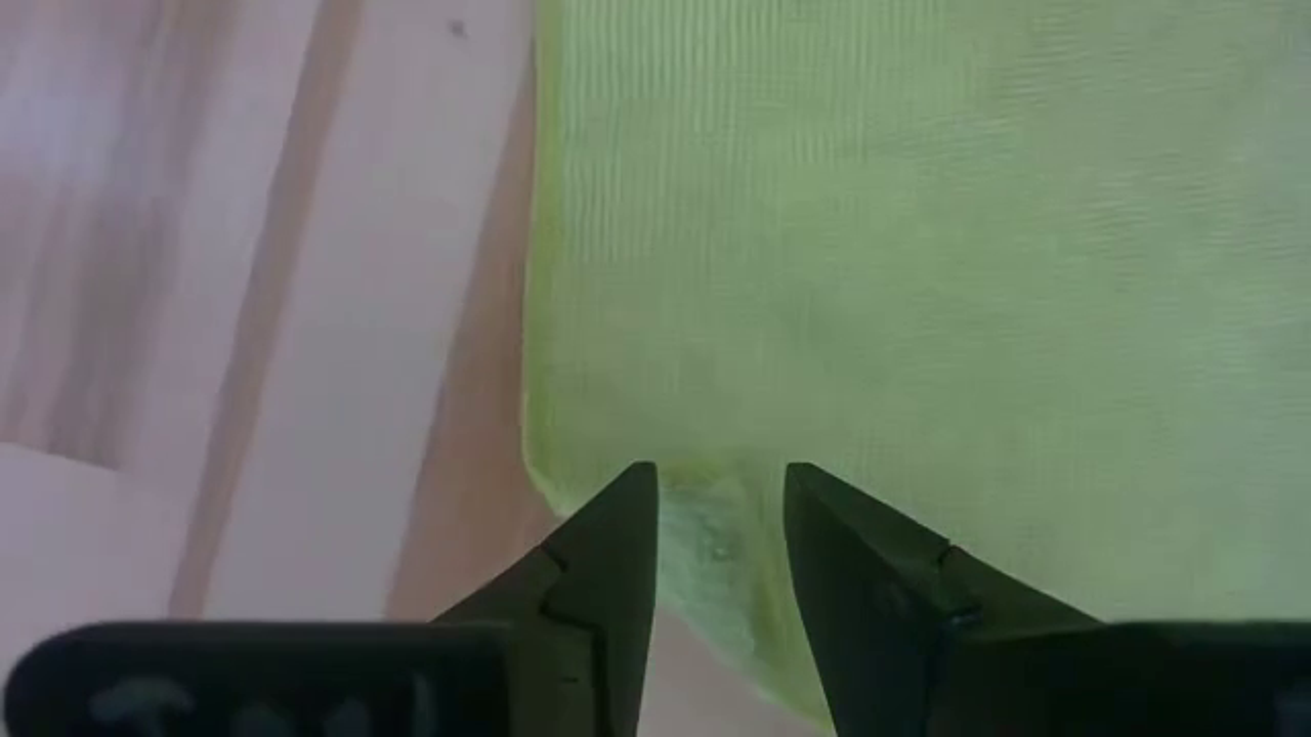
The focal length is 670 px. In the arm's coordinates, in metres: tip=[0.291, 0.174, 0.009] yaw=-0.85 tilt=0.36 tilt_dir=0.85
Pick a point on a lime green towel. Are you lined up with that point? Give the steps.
Lime green towel: pixel (922, 267)
Where the gripper would land: (717, 468)
Error right in the image: about 0.040 m
Error up in the image: about 0.039 m
Image right, in the arm's axes = (cos(yaw), sin(yaw)) = (cos(-0.85), sin(-0.85)) = (0.660, -0.751)
Image up, in the arm's axes = (-sin(yaw), cos(yaw)) = (0.751, 0.660)
Move = error right * image right + error up * image up = 0.040 * (0.660, -0.751) + 0.039 * (0.751, 0.660) = (0.056, -0.004) m
Goal = tip + move = (0.291, 0.174) + (0.056, -0.004) = (0.347, 0.170) m
Distance to move = sqrt(0.056^2 + (-0.004)^2) = 0.056 m
Lined up (within 0.02 m)? 0.056 >= 0.02, so no
